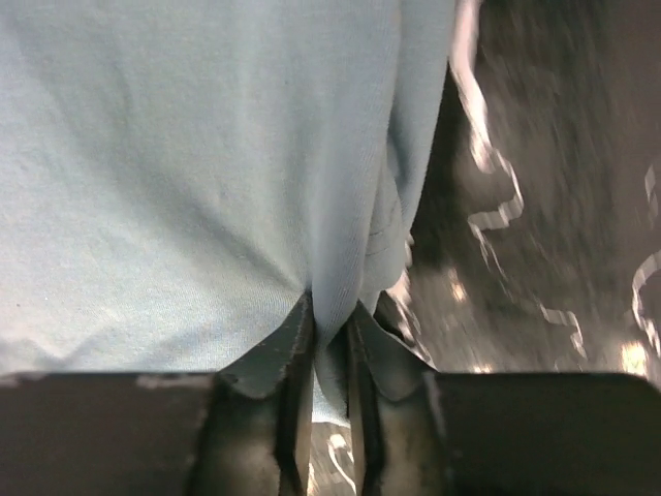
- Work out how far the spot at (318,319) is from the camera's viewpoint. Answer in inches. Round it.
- 5 in.
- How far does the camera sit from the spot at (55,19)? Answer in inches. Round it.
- 5 in.
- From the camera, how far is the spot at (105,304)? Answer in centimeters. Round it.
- 17 cm.
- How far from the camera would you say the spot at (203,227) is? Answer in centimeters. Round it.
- 14 cm.
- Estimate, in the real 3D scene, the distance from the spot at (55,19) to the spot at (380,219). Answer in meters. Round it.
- 0.12 m.
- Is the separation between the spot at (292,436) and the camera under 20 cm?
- Yes.
